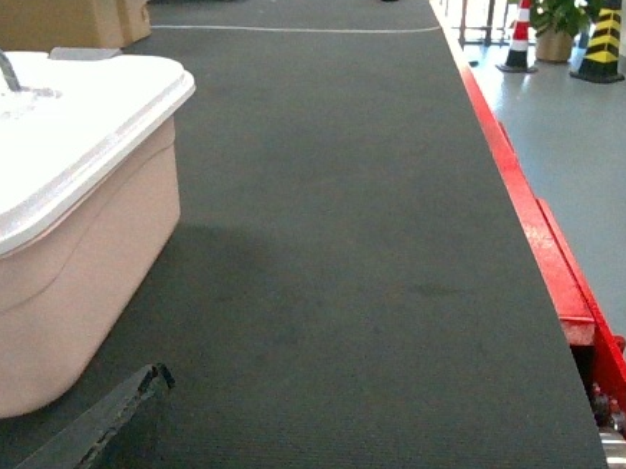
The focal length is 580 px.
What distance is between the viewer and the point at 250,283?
0.504 meters

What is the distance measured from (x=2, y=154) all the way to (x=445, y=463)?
0.323m

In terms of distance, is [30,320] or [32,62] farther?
[32,62]

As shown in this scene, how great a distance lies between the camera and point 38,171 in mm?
326

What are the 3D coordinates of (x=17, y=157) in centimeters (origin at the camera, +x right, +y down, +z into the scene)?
(-17.0, -4.5, 34.3)

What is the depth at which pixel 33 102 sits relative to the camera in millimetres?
433

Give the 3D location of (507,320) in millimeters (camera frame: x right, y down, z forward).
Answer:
(155, 69, 446)

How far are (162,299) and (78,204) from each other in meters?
0.164

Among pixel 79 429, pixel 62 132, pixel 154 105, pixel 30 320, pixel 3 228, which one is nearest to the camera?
pixel 79 429

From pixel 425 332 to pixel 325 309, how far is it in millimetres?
83

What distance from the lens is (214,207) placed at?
0.637 m

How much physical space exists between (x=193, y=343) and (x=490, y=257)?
279mm

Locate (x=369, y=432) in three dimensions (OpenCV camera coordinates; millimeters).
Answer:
(36, 127, 361)

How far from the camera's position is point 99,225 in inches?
15.32

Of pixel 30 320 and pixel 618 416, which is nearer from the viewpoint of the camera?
pixel 30 320

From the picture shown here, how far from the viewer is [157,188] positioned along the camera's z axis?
0.498 meters

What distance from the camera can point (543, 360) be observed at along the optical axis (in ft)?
1.328

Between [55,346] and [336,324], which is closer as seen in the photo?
[55,346]

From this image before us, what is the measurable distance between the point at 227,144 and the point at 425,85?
0.427 meters

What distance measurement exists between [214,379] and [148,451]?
0.316 meters

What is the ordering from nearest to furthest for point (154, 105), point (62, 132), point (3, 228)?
point (3, 228)
point (62, 132)
point (154, 105)

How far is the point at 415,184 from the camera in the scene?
2.230 feet

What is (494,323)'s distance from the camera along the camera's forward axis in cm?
44.4
